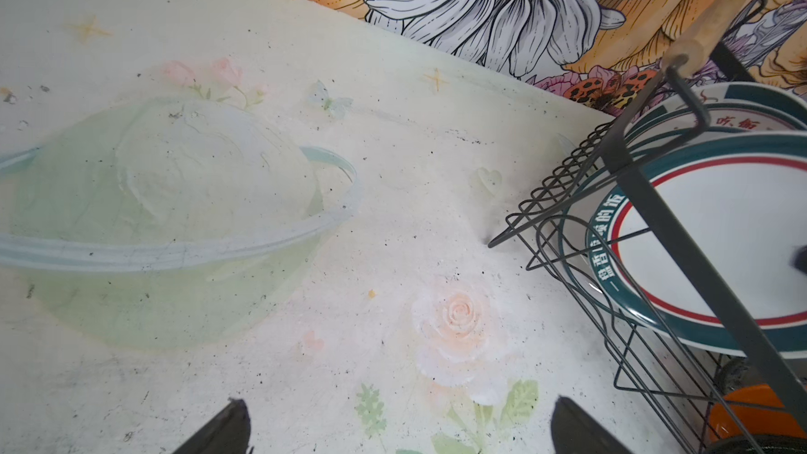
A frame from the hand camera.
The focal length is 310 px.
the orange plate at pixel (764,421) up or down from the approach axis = down
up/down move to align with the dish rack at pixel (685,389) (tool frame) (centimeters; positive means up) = -22
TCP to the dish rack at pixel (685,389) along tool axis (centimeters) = 19
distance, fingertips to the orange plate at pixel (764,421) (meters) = 0.43
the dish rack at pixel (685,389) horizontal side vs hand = right
